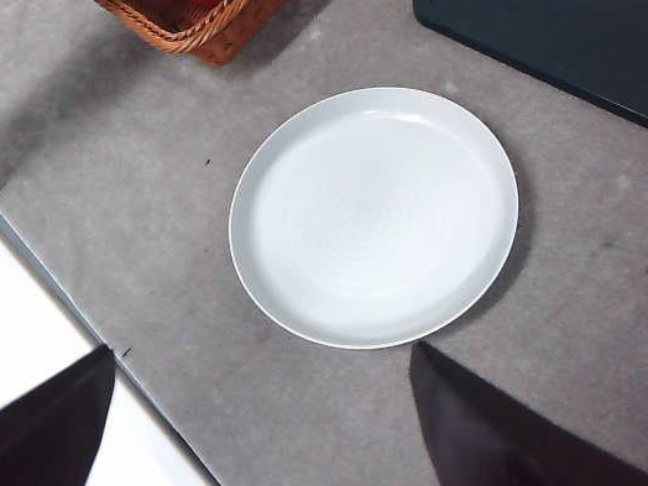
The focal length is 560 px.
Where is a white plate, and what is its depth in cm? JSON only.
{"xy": [374, 210], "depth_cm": 37.4}
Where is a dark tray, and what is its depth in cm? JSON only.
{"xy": [553, 3], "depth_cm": 38.6}
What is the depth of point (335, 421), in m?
0.33
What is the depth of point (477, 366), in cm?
31.7
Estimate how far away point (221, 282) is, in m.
0.40
